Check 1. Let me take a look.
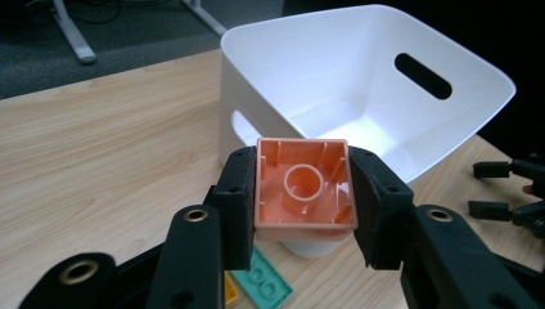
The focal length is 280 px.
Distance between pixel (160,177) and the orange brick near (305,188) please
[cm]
23.4 centimetres

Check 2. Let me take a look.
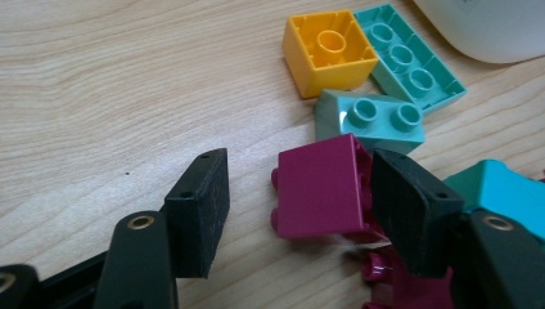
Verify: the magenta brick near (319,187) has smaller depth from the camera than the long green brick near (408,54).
yes

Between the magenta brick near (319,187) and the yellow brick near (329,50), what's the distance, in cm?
6.2 centimetres

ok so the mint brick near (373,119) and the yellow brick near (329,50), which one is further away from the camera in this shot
the yellow brick

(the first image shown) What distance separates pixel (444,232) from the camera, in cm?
6.1 centimetres

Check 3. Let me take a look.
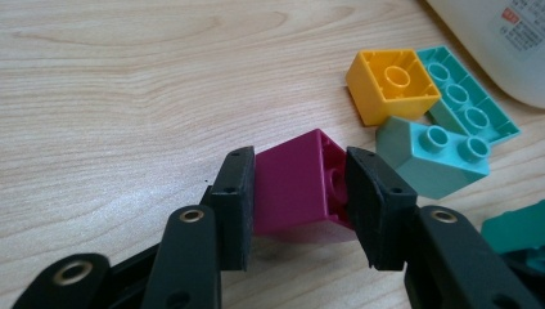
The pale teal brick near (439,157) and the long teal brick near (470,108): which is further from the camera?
the long teal brick

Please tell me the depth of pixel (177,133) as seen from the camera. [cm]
12.3 centimetres

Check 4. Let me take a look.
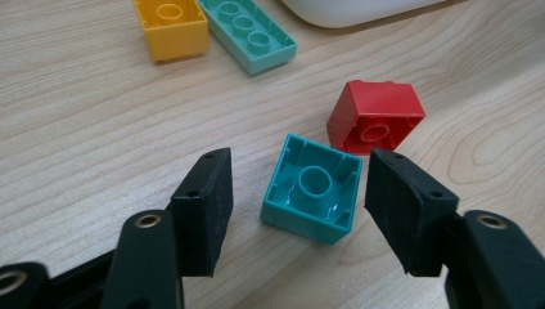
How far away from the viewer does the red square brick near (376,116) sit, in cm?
11.5 centimetres

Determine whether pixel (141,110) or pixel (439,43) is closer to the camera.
pixel (141,110)

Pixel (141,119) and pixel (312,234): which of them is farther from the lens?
pixel (141,119)

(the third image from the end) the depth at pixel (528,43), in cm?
13.6 centimetres

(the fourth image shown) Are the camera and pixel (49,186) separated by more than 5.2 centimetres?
yes

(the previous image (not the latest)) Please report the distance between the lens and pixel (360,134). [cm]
13.9 centimetres

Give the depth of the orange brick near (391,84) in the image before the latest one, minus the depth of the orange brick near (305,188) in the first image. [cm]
2.7 centimetres

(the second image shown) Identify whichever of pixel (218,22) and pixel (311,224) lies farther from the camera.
pixel (218,22)

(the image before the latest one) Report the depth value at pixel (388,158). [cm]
12.2 centimetres

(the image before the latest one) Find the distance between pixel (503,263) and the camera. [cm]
5.3 centimetres

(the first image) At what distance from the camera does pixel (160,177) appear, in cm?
29.6 centimetres

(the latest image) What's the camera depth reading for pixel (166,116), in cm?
13.6 centimetres

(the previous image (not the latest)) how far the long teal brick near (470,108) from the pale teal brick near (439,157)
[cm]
6.1 centimetres

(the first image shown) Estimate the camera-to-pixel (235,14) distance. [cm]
190.4 centimetres

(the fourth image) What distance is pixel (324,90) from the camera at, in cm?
16.1 centimetres

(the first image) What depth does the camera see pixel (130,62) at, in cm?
137.1 centimetres

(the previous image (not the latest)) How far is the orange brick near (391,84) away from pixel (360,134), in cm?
2.7 centimetres

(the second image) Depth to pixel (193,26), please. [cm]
14.2 centimetres

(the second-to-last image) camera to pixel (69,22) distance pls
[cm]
14.2 centimetres

